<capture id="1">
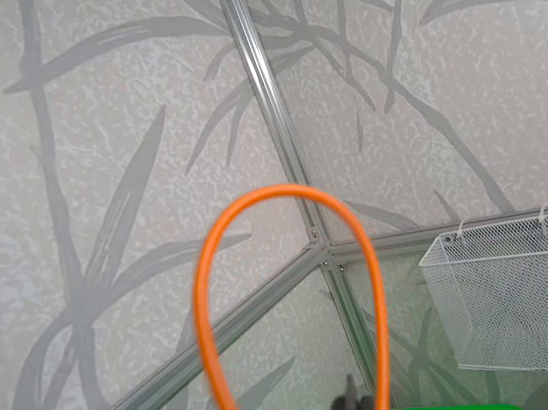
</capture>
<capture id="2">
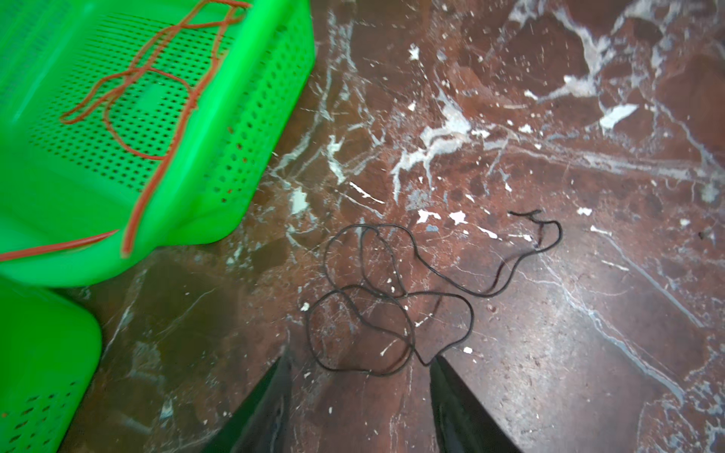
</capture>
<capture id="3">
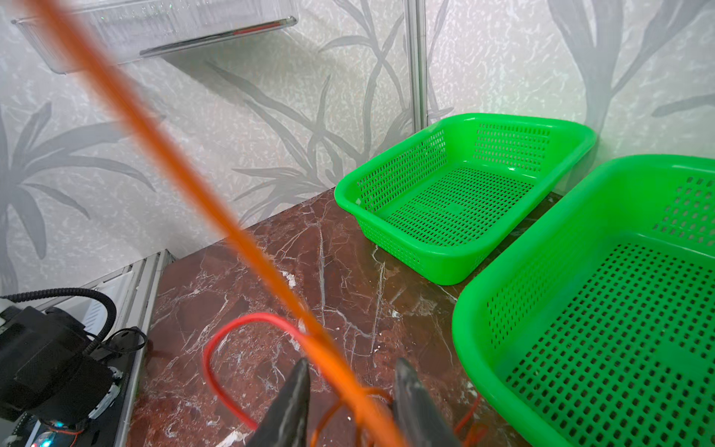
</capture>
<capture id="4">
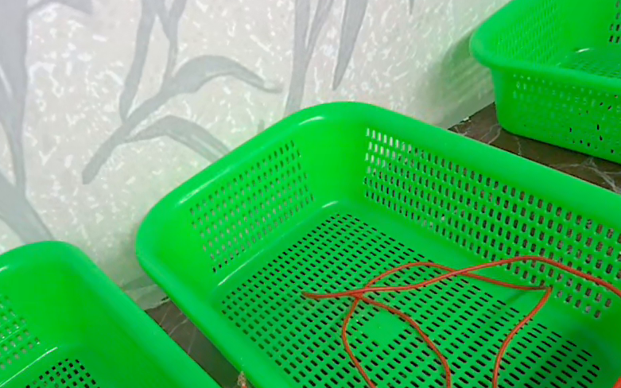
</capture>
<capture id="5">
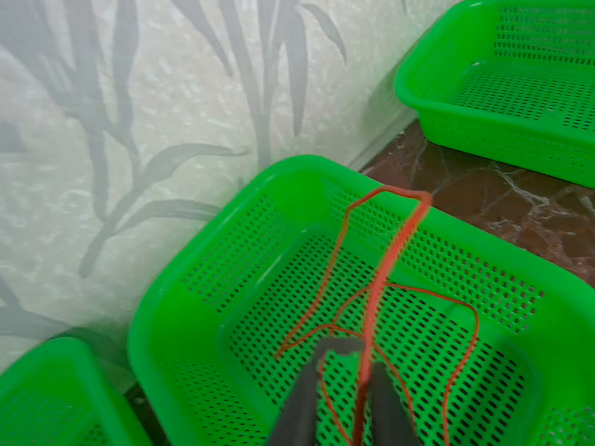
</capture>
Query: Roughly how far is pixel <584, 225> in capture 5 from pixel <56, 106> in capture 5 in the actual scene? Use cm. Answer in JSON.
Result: {"answer_cm": 51.7}
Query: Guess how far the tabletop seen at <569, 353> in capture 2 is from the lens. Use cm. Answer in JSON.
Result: {"answer_cm": 15.5}
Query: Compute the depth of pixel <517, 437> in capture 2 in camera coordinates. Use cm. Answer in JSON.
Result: {"answer_cm": 15.0}
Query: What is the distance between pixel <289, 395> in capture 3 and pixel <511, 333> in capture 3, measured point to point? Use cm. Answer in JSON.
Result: {"answer_cm": 27.9}
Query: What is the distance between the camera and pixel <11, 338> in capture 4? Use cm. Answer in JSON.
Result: {"answer_cm": 45.2}
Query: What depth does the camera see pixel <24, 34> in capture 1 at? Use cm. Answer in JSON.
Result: {"answer_cm": 60.9}
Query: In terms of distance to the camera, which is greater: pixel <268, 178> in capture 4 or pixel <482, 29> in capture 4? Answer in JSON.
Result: {"answer": "pixel <482, 29> in capture 4"}
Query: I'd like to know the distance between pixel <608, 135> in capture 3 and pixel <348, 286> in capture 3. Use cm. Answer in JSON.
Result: {"answer_cm": 45.0}
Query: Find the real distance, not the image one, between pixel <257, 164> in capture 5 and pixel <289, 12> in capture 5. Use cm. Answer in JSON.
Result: {"answer_cm": 17.2}
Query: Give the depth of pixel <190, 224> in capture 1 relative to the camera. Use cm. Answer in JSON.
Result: {"answer_cm": 73.2}
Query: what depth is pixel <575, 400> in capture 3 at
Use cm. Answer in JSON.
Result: {"answer_cm": 22.5}
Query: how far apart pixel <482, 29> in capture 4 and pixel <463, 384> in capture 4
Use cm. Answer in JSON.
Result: {"answer_cm": 37.3}
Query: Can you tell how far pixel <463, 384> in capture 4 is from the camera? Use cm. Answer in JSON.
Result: {"answer_cm": 39.6}
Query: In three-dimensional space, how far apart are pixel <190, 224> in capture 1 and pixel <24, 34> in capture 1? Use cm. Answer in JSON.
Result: {"answer_cm": 31.5}
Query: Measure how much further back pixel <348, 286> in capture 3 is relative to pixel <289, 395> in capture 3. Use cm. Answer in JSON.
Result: {"answer_cm": 31.5}
